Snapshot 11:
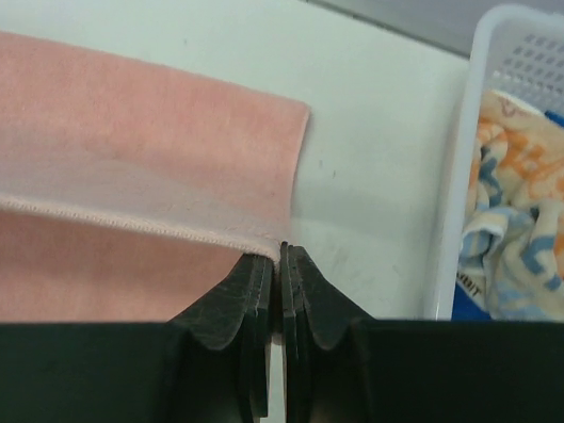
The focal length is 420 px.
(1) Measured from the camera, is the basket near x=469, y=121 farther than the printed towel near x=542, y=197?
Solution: no
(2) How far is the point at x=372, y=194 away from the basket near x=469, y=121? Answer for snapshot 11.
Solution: 4.6 in
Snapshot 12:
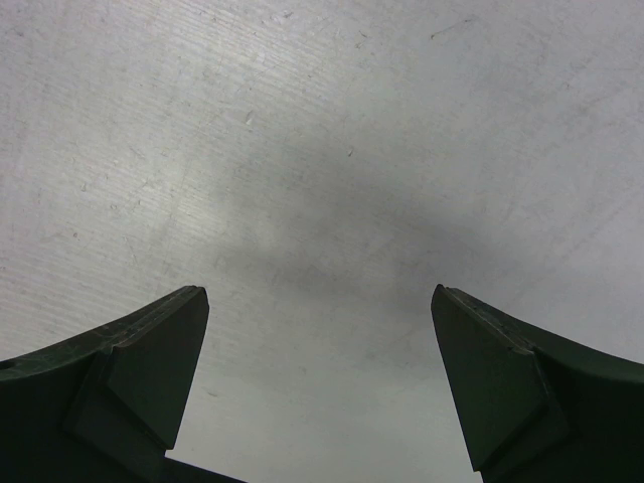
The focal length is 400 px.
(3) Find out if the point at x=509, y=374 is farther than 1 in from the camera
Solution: yes
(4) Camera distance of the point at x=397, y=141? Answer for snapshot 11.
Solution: 16.3 in
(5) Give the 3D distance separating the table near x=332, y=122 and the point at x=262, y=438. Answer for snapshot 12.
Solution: 7.8 in
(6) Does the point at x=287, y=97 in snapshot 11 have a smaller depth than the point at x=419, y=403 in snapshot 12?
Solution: no
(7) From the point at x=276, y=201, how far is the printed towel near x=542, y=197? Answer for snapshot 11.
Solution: 9.0 in
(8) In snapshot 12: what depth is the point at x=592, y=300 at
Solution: 9.2 in
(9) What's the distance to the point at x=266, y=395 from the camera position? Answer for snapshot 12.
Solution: 9.5 in
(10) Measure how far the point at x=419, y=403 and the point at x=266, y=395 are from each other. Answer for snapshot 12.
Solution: 3.8 in
